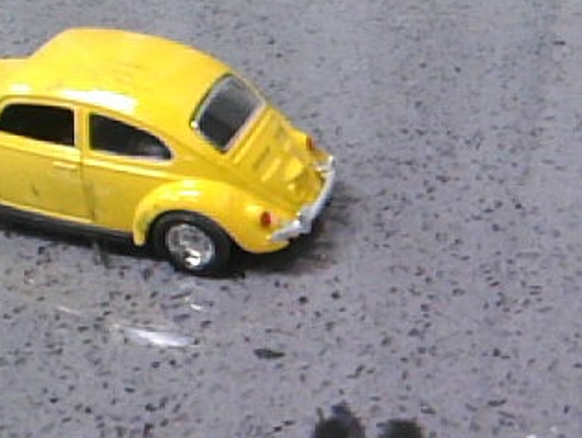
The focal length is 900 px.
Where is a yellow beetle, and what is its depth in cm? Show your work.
Position in the image: (128, 134)
Opposite edges: (88, 228), (129, 32)
Size in the image = √((129 - 88)² + (228 - 32)²) = 200 px
Real size ≈ 4.9 cm
Distance from the camera = focal length × real size / size in the image = 900 × 4.9 / 200 = 22.1 cm
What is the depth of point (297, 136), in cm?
22.8
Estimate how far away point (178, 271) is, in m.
0.212
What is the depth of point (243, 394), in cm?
18.2
